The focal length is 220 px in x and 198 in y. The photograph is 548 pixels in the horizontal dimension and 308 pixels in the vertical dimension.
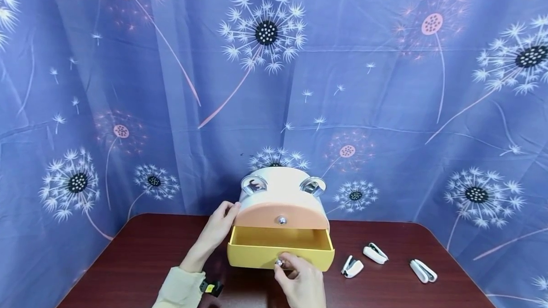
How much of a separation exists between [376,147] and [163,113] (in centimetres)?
56.5

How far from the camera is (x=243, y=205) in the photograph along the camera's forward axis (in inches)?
19.54

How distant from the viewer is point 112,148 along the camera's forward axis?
0.59m

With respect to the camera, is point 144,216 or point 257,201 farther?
point 144,216

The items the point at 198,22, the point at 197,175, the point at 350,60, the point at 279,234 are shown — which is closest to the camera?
the point at 198,22

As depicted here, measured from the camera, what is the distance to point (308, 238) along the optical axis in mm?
558

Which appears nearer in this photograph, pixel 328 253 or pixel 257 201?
pixel 328 253

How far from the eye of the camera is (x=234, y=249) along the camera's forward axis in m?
0.44

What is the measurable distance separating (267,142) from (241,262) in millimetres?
325

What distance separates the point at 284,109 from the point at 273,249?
352 millimetres

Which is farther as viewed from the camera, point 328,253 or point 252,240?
point 252,240

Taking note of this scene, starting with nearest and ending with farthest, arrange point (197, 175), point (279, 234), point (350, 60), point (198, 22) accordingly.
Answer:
point (198, 22) → point (350, 60) → point (279, 234) → point (197, 175)

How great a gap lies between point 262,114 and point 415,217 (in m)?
0.67

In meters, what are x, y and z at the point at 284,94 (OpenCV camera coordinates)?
(0.025, -0.153, 0.508)

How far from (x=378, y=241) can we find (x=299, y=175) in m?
0.35

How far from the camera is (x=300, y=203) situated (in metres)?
0.59

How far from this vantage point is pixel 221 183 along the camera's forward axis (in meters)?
0.65

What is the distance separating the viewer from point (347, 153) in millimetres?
614

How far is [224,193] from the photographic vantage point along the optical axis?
0.67 meters

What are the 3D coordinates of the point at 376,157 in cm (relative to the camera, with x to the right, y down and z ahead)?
(29.0, 1.1, 61.4)

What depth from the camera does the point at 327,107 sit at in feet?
1.76

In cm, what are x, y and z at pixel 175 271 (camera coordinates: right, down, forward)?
(-18.2, 24.3, 39.3)

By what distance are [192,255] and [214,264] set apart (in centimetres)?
17.5
